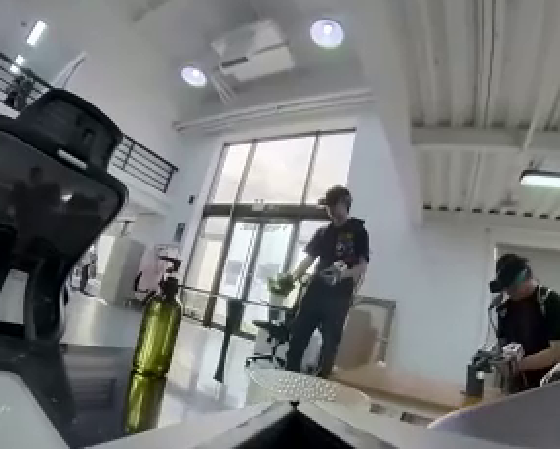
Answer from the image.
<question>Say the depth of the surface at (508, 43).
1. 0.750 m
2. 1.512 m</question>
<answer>2.</answer>
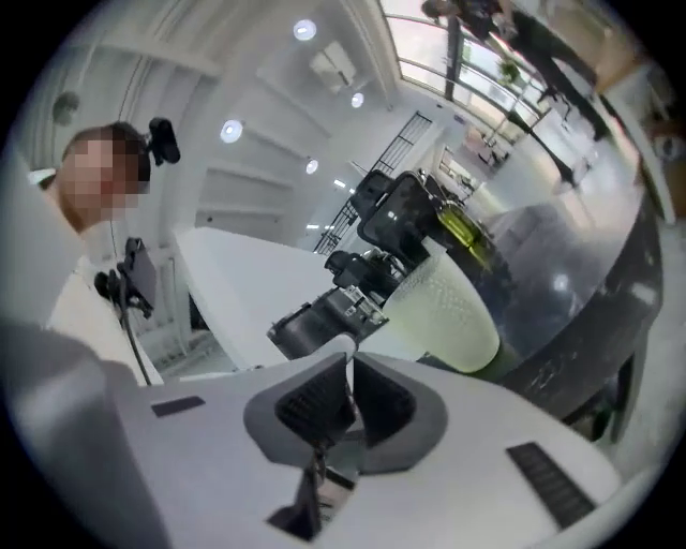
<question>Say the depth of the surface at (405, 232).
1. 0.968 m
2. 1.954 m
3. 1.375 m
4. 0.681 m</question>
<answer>1.</answer>
